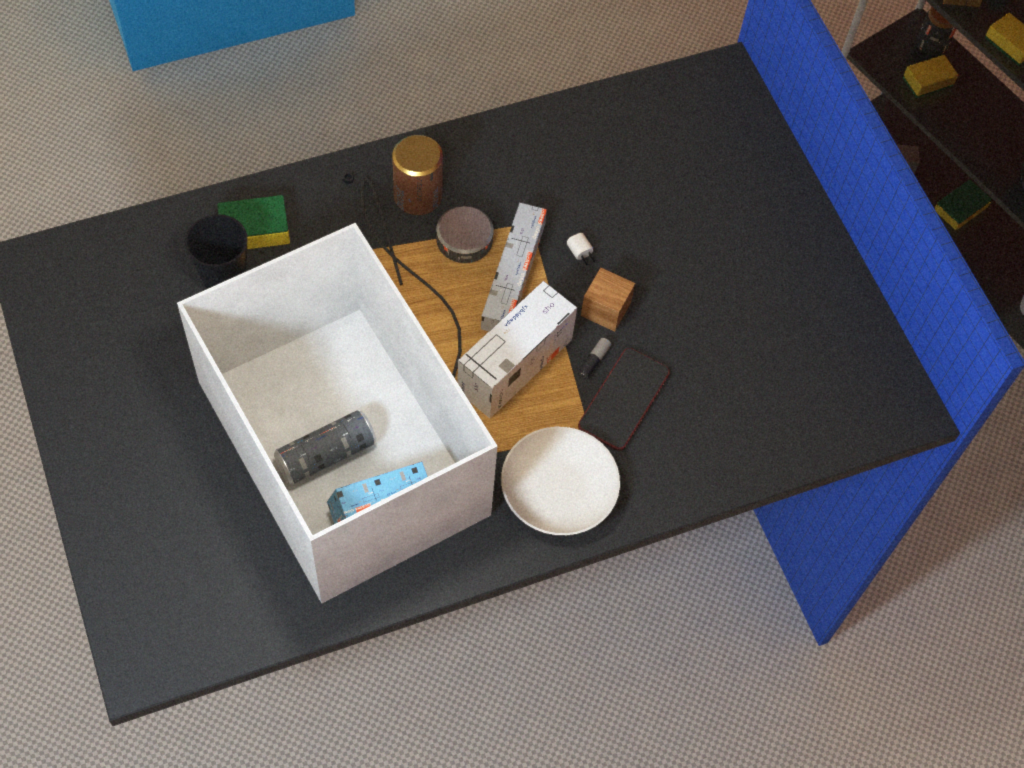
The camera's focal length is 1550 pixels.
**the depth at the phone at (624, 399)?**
About 2.22 m

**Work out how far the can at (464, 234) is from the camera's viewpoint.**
About 2.30 m

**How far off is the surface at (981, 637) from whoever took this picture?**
About 3.07 m

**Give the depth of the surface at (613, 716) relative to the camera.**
About 2.96 m

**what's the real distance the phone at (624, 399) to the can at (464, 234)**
About 0.35 m

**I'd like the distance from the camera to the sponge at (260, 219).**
About 2.30 m

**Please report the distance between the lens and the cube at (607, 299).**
About 2.24 m

